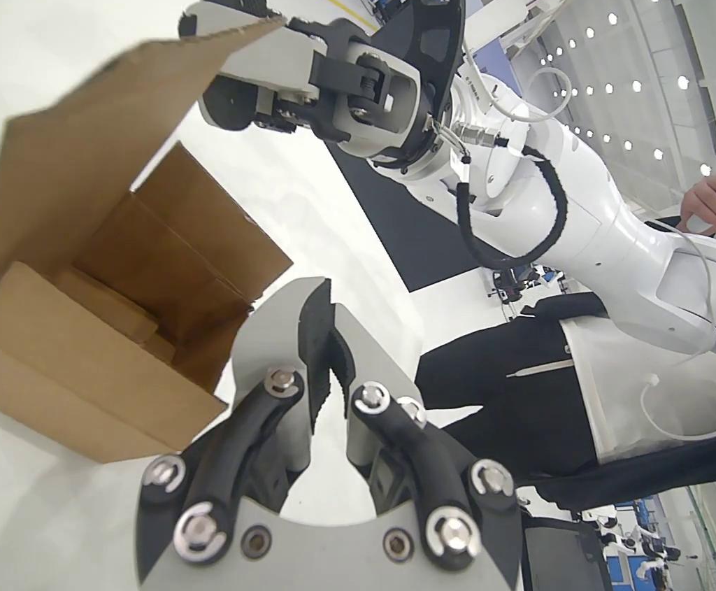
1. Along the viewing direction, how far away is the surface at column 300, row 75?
13.1 cm
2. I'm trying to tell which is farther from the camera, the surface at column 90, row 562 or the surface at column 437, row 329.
the surface at column 437, row 329
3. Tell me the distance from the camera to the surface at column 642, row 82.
543.3 cm
